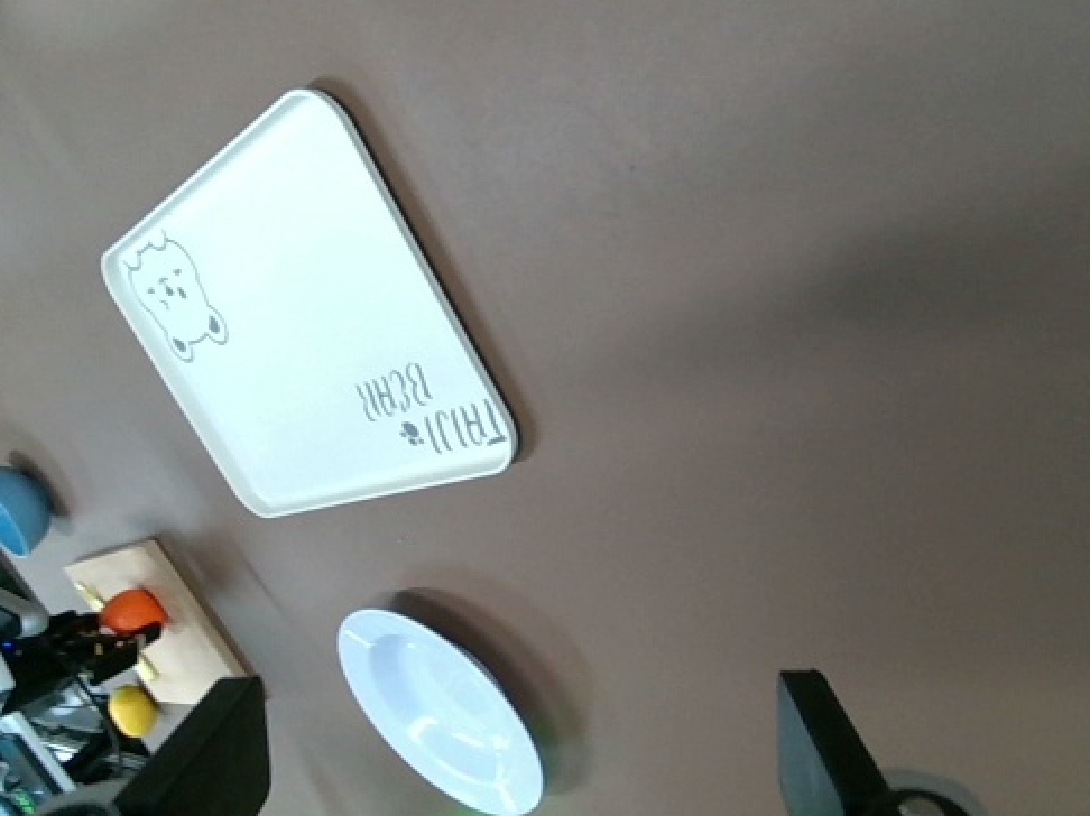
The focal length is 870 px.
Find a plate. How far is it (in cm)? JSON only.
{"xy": [429, 700], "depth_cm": 77.0}
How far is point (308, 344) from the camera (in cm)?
63.4
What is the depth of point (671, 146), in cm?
40.1
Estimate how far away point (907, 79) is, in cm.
33.2
